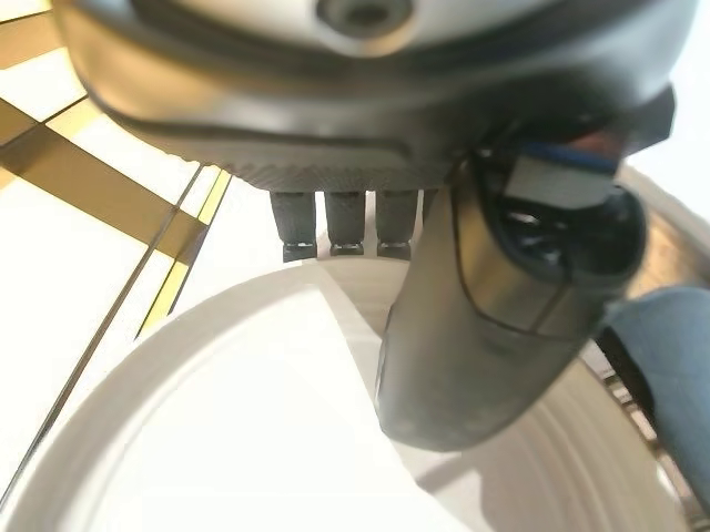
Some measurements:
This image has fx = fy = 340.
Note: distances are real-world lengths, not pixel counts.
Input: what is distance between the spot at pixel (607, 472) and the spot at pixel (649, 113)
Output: 103 mm.
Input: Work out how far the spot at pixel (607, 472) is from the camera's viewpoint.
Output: 102 mm.
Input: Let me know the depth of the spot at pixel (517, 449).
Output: 110 mm.
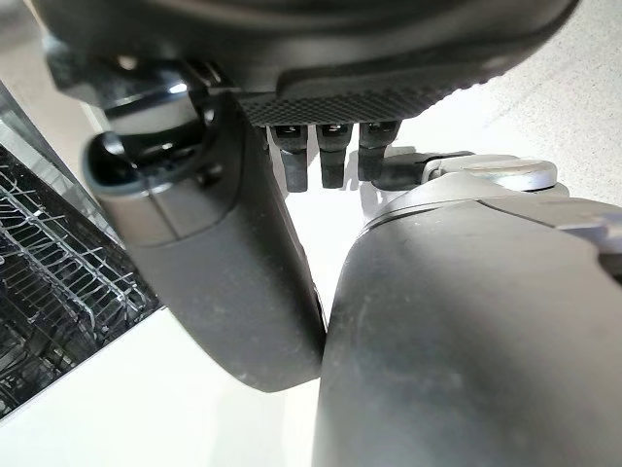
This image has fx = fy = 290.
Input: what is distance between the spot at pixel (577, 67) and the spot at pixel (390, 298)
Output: 760 mm.
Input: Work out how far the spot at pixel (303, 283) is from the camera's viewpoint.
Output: 67 mm.
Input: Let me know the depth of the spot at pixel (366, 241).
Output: 109 mm.
